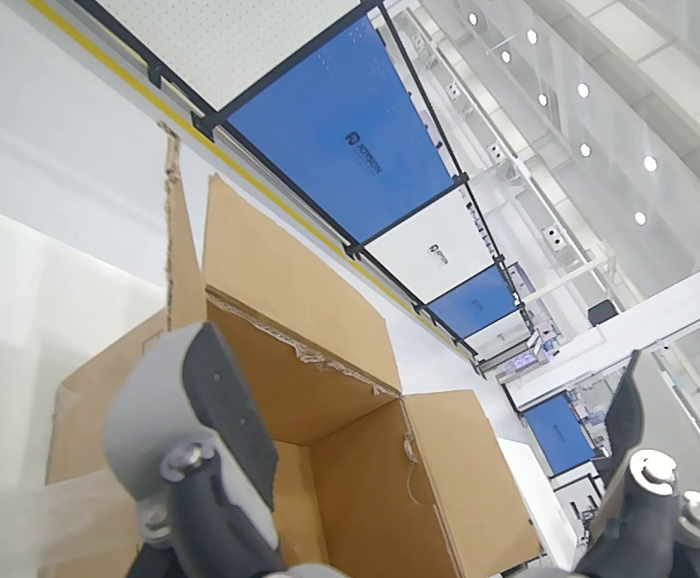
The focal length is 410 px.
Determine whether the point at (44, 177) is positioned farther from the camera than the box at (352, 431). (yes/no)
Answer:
yes
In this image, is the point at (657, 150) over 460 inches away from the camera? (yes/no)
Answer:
no
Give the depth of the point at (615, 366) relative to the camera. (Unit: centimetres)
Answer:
about 532.3 centimetres
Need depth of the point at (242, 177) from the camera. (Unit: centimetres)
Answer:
about 259.2 centimetres
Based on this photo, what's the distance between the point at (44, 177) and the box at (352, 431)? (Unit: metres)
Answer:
about 1.373 metres
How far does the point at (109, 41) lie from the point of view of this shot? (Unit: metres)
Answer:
about 2.136 metres
